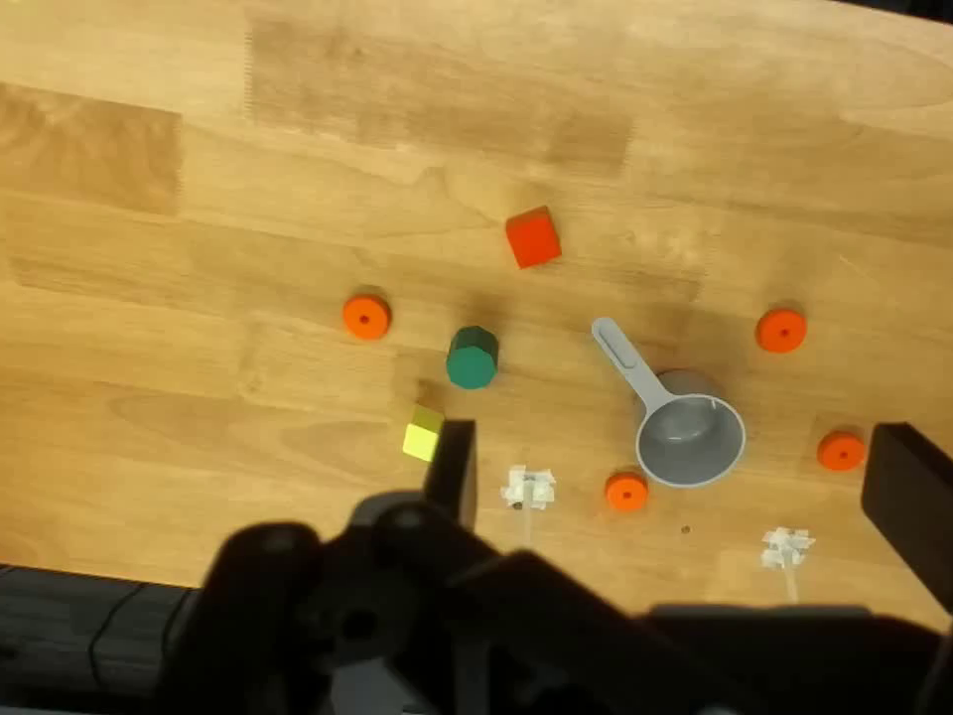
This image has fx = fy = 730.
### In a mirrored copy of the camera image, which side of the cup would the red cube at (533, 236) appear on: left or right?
Right.

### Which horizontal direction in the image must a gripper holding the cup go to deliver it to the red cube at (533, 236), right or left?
Left.

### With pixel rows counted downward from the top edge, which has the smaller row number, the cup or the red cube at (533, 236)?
The red cube.

